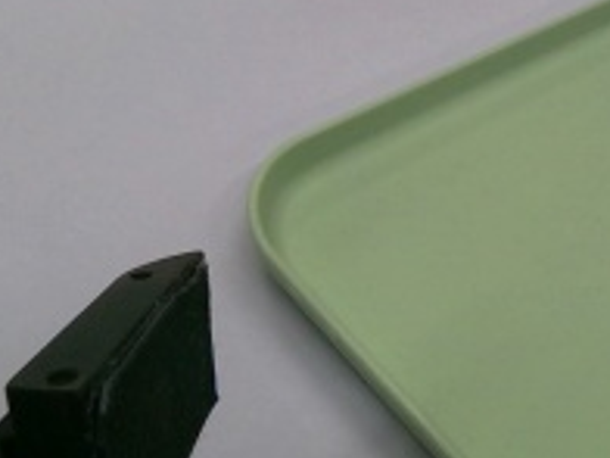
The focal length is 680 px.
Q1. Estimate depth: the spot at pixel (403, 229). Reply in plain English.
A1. Along the camera's viewing axis, the spot at pixel (403, 229) is 0.200 metres out.

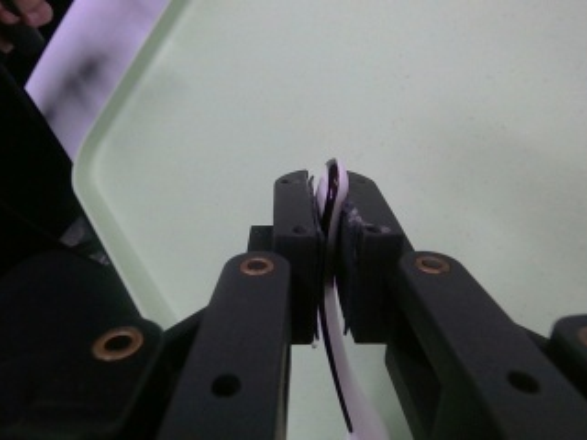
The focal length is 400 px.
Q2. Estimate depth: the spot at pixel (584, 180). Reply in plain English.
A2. Along the camera's viewing axis, the spot at pixel (584, 180) is 0.128 metres out.

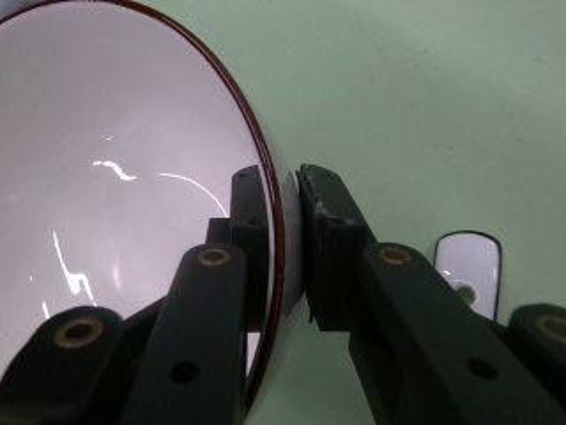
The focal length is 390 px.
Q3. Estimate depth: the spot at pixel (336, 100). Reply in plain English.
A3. Along the camera's viewing axis, the spot at pixel (336, 100) is 0.150 metres out.

